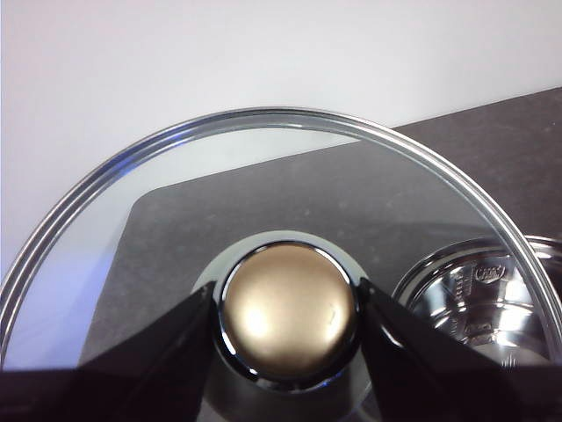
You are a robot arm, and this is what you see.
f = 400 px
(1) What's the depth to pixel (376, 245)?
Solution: 62.8 centimetres
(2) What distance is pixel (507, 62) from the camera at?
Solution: 80.3 centimetres
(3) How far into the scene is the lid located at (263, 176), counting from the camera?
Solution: 84.2 centimetres
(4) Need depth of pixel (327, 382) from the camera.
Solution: 10.2 centimetres
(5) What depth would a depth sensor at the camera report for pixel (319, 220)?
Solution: 70.2 centimetres
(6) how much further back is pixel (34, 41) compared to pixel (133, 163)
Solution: 54.6 centimetres
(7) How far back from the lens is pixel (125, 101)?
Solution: 77.8 centimetres
